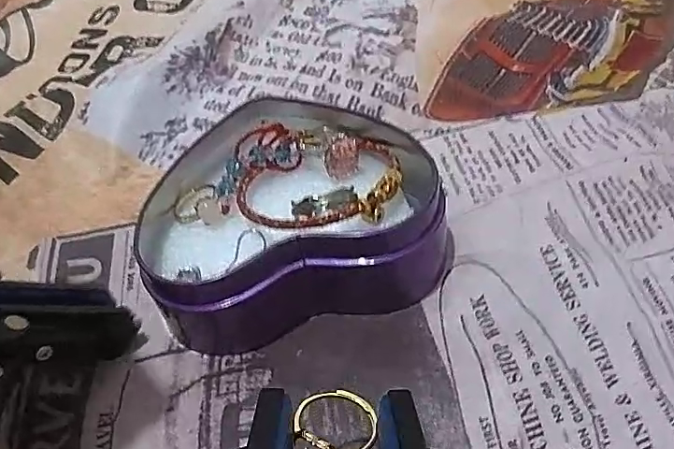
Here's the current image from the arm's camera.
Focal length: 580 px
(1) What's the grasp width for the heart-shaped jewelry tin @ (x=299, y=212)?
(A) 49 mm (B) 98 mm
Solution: (B) 98 mm
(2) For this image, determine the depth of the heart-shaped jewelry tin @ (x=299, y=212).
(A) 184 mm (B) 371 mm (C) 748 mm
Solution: (A) 184 mm
